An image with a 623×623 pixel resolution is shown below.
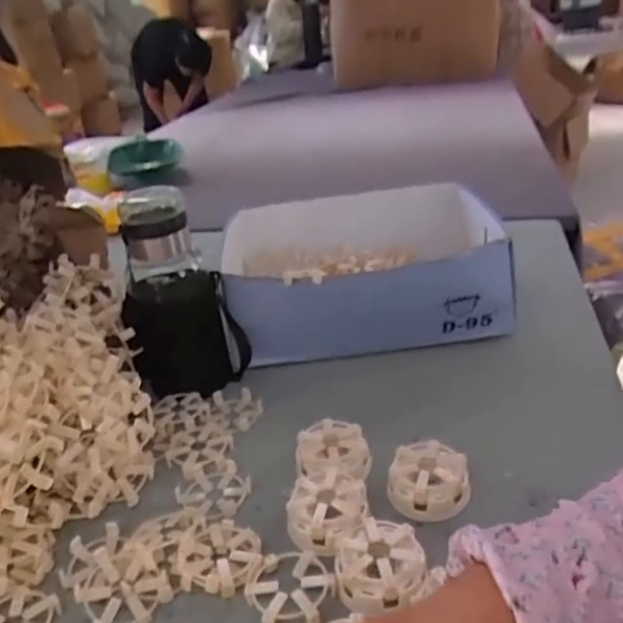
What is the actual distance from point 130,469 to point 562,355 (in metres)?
0.511

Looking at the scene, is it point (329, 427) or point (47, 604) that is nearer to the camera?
point (47, 604)

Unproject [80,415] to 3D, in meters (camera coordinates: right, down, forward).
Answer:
(-0.193, 0.087, 0.532)

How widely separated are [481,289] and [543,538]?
1.233 ft

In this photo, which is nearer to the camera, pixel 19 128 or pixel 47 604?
pixel 47 604

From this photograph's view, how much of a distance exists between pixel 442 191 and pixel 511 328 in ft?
0.785

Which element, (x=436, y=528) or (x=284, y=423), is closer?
(x=436, y=528)

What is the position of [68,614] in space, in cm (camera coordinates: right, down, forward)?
(-17.9, 22.3, 46.7)

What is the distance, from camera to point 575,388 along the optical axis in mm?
778

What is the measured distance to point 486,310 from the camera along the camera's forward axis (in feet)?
2.317

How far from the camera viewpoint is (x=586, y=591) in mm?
325

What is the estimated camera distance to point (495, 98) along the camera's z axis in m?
2.180

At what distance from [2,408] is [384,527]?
30.0 cm

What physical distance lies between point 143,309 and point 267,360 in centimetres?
15.3

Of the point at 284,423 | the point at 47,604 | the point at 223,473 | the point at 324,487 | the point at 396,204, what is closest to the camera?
the point at 47,604

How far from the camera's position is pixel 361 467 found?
55.5 cm

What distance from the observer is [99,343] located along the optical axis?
1.909 feet

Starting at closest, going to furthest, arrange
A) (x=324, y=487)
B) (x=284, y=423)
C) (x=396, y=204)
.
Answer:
(x=324, y=487), (x=284, y=423), (x=396, y=204)

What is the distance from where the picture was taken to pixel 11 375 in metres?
0.488

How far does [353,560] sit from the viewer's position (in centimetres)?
45.1

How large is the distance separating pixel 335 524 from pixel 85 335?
276 millimetres

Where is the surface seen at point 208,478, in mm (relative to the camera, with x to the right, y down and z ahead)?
(-94, 153, 580)

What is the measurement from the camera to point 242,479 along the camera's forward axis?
56.8cm
